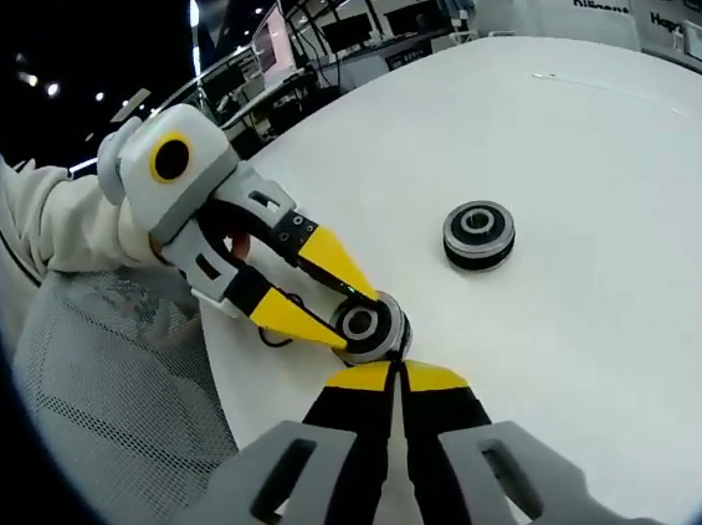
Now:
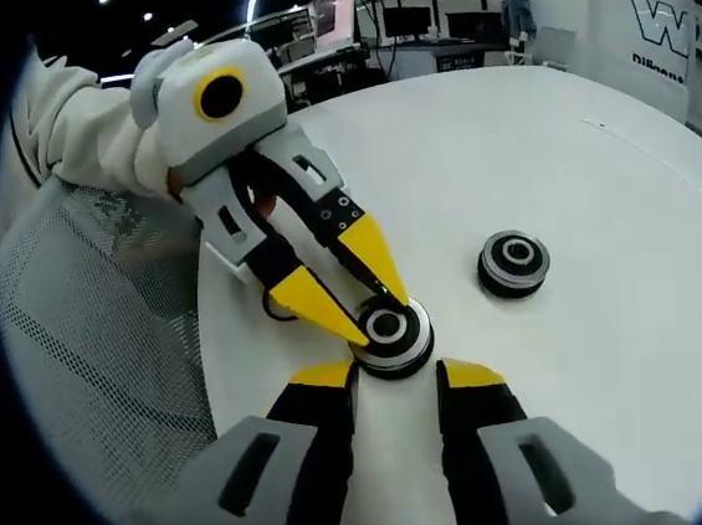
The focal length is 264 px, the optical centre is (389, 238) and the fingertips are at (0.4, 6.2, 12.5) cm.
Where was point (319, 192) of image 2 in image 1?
[276, 219]
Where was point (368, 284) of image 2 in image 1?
[337, 289]
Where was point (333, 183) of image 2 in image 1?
[287, 206]
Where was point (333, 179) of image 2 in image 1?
[286, 203]
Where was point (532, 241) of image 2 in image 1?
[491, 207]
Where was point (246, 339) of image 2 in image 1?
[252, 372]
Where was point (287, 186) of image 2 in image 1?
[250, 222]
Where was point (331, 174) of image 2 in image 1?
[283, 200]
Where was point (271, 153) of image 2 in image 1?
[229, 196]
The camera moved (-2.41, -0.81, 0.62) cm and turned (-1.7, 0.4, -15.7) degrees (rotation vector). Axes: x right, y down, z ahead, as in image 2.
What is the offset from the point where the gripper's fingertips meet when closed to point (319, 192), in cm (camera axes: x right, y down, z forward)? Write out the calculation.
Match in image 1: (276, 219)
Lens distortion: too large to triangulate
Depth: about 13.1 cm
Right of the camera: about -3.6 cm
Down from the camera: about -2.4 cm
From the fingertips = (right, down, depth) - fingertips = (-3.6, -2.4, 13.1) - (0.4, 6.2, 12.5) = (-4.0, -8.6, 0.6) cm
If I closed now, would that point be between the fingertips? no
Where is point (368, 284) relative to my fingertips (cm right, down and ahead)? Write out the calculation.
Match in image 1: (337, 289)
Lens distortion: small
Corrected for the turn = (337, 289) rotated by (1.7, -0.4, 15.7) degrees = (325, 265)
Disparity in x = 325 - 368 = -43 px
Pixels from centre = 325 - 389 = -64 px
Depth = (focal length * move right - pixels from centre * move ahead) / disparity = (264 * (-2.41) - (-64) * 0.62) / (-43) = (-636.24 - (-39.68)) / (-43) = -596.56 / (-43) = 13.9 cm
Right of the camera = (x - centre x) * depth / focal length = (368 - 389) * 13.9 / 264 = -1.1 cm
Down from the camera = (y - centre y) * depth / focal length = (284 - 238) * 13.9 / 264 = 2.4 cm
From the fingertips = (right, down, depth) - fingertips = (-1.1, 2.4, 13.9) - (0.4, 6.2, 12.5) = (-1.5, -3.8, 1.4) cm
If I closed now, would that point be between the fingertips? no
